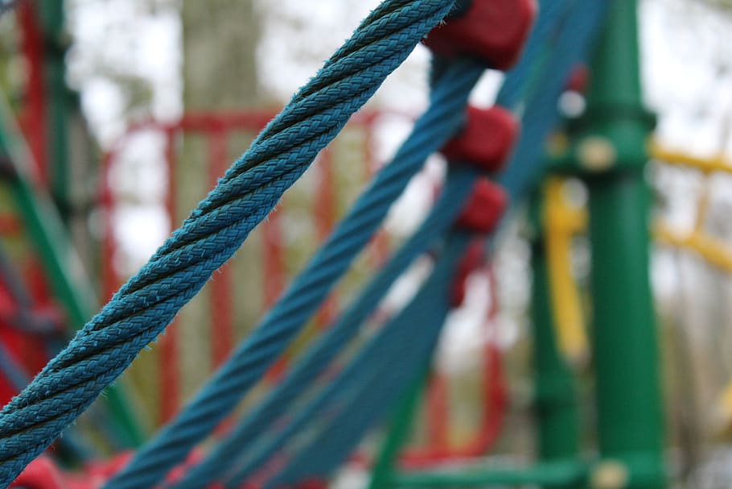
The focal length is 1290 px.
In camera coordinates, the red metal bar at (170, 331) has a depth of 2.6 metres.
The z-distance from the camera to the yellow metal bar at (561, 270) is 2.8 metres.
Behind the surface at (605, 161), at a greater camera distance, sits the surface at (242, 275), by 0.8 metres.
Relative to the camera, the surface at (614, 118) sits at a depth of 2.4 metres.
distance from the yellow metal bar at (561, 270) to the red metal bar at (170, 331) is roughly 0.8 metres
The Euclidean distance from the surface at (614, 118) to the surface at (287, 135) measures 1.1 metres.
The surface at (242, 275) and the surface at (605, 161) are 1.1 metres apart.
